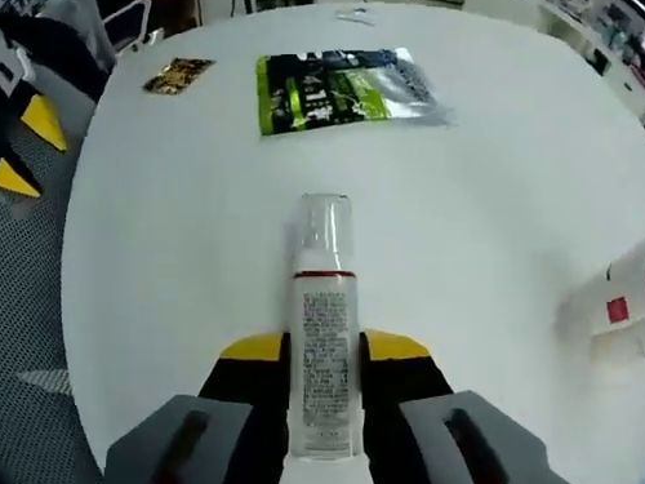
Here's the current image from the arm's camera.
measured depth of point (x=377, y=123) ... 18.8 centimeters
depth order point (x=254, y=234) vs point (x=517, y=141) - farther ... point (x=517, y=141)
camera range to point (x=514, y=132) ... 19.6 centimeters
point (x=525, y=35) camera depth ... 34.3 centimeters
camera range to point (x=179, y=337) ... 12.9 centimeters
